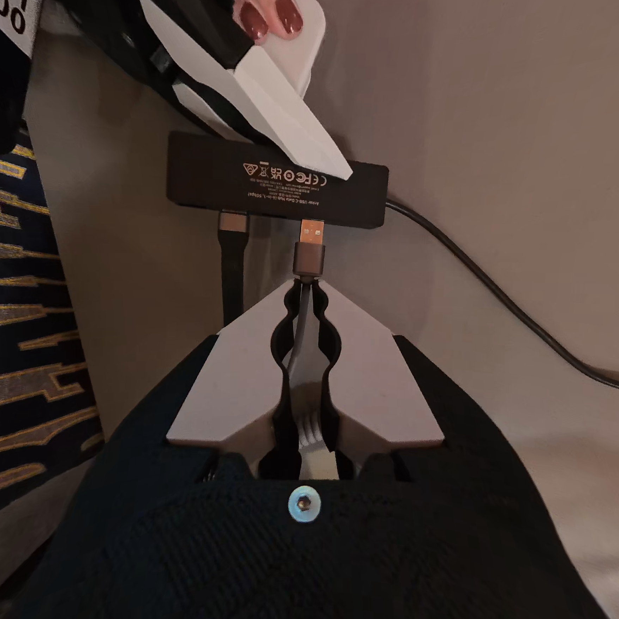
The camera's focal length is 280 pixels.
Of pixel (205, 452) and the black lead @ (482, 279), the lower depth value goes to pixel (205, 452).
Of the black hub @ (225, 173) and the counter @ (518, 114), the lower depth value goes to the black hub.
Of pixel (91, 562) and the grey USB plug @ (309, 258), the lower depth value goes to pixel (91, 562).
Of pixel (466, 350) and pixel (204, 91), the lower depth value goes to pixel (204, 91).
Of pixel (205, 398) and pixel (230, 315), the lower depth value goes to pixel (205, 398).
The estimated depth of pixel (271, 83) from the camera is 4 in.
